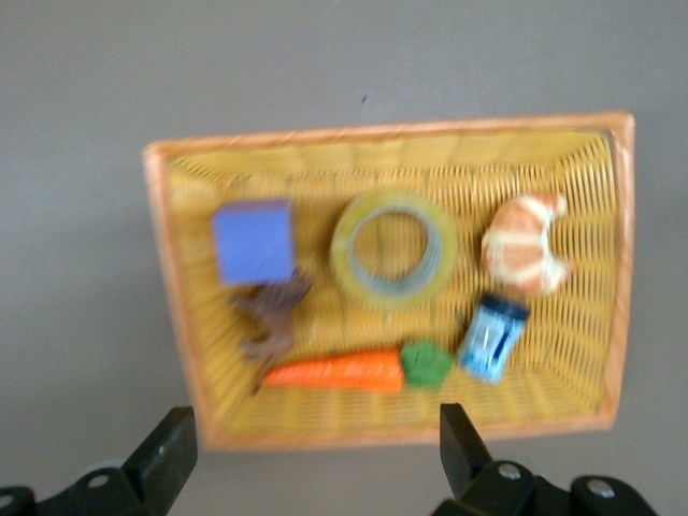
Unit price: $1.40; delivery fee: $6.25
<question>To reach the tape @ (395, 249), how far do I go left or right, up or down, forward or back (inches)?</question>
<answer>right: 2.4 inches, up: 1.6 inches, forward: 10.0 inches</answer>
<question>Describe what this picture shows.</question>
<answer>A yellow woven basket on a grey surface holds a blue-purple block, a roll of tape, a toy carrot, a brown animal figurine, a croissant-shaped item and a small blue container with a dark lid, with two black gripper fingers at the bottom edge.</answer>
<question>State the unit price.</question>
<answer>$1.40</answer>
